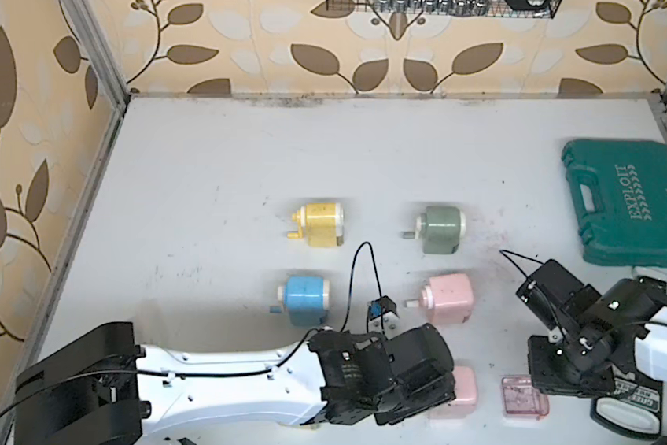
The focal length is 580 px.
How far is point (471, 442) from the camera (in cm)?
81.5
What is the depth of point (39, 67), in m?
1.00
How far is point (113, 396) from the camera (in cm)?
50.5
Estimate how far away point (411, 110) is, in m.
1.22
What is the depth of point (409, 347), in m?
0.60
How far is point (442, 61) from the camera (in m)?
1.20
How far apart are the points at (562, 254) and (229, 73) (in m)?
0.74
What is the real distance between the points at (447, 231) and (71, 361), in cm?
61.0
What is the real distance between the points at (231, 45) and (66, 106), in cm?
32.9
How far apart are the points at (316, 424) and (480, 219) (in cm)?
55.6
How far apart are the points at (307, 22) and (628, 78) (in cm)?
68.2
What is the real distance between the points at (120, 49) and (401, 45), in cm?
57.0
